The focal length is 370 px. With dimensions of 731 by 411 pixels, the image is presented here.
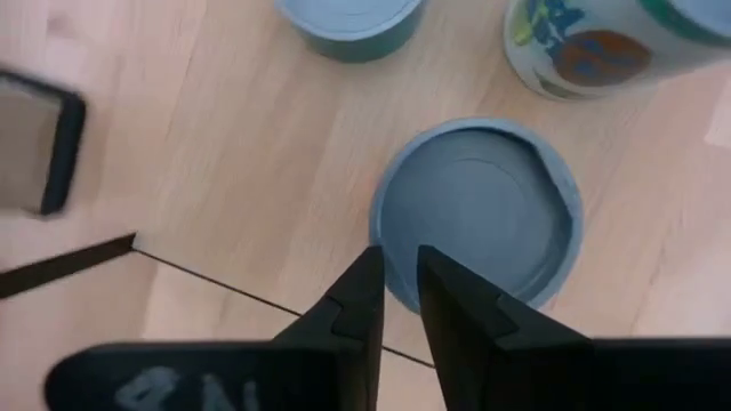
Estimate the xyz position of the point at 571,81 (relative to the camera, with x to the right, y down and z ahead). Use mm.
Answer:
(88, -52, 156)

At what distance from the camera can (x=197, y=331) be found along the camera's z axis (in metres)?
0.23

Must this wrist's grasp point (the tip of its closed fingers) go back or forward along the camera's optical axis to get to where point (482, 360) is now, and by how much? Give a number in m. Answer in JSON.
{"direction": "back", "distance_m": 0.045}

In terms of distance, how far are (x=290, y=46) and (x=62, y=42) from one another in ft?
0.44

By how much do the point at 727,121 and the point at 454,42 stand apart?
0.520ft

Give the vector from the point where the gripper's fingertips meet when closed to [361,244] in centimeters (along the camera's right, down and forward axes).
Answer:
(-1.2, 0.5, 11.1)

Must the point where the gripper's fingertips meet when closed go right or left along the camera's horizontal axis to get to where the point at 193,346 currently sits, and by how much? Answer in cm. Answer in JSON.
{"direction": "left", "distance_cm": 2.6}

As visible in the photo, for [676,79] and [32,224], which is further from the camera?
[32,224]

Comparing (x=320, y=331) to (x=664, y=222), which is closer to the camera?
(x=320, y=331)

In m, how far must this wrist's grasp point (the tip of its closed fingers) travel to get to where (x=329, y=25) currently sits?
0.09

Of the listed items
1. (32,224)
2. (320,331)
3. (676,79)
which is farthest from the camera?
(32,224)

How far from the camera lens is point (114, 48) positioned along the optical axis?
215 mm

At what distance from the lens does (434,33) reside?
20.4 cm

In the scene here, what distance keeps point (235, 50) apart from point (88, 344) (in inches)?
8.07

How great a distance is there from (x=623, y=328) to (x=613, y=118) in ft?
0.40

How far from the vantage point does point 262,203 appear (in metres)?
0.22

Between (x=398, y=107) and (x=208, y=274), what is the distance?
0.494ft

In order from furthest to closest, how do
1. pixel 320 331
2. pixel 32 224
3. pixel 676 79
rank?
pixel 32 224 > pixel 676 79 > pixel 320 331

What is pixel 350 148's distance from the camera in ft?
0.70

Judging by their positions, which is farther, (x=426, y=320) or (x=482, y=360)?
(x=426, y=320)

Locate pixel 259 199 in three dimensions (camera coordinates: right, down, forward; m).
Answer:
(-0.061, -0.004, 0.219)

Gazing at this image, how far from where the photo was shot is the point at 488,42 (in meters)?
0.20

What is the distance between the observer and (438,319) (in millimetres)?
87

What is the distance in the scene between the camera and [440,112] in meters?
0.21

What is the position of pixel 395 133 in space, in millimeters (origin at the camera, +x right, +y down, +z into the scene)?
(18, -41, 211)

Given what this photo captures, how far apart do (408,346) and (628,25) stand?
0.595ft

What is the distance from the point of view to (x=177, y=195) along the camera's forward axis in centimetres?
22.2
